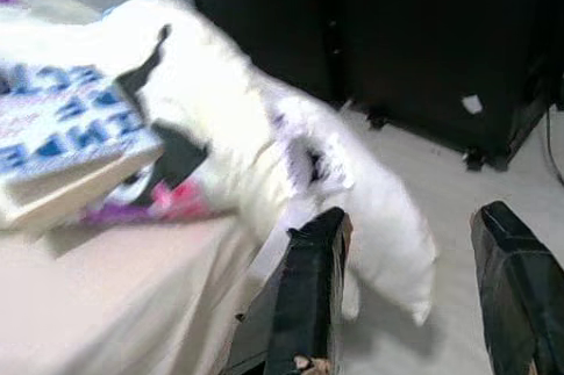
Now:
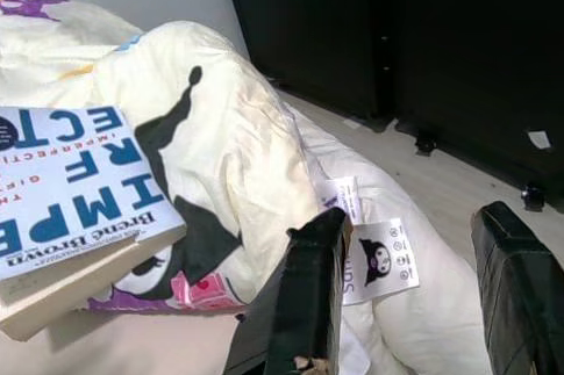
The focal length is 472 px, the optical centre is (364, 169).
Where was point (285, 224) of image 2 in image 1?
[244, 133]
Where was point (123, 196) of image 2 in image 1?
[110, 126]
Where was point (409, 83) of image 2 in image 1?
[358, 62]
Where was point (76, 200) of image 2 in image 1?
[71, 129]
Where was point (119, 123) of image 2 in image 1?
[101, 76]
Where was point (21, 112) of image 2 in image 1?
[14, 68]
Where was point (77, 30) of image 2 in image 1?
[48, 15]
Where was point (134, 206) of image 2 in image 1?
[119, 133]
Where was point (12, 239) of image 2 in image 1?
[22, 156]
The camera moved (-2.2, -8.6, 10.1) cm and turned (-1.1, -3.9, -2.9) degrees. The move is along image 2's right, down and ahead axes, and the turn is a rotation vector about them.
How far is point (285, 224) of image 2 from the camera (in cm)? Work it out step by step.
Same point in image 1: (244, 133)
Lens distortion: small
Without the rotation = (244, 133) rotated by (1.1, 3.9, 2.9) degrees = (280, 119)
Parallax in y = 119 - 224 = -105 px
Pixels from centre = 119 - 169 = -50 px
Depth = (focal length · move down - pixels from centre · move ahead) / parallax = (472 · (-8.6) - (-50) · 10.1) / (-105) = (-4059.2 - (-505)) / (-105) = -3554.2 / (-105) = 33.8 cm
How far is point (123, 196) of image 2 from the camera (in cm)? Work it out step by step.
Same point in image 1: (110, 126)
Lens distortion: small
Without the rotation = (110, 126) rotated by (1.1, 3.9, 2.9) degrees = (152, 107)
Parallax in y = 107 - 196 = -89 px
Pixels from centre = 107 - 169 = -62 px
Depth = (focal length · move down - pixels from centre · move ahead) / parallax = (472 · (-8.6) - (-62) · 10.1) / (-89) = (-4059.2 - (-626.2)) / (-89) = -3433 / (-89) = 38.6 cm
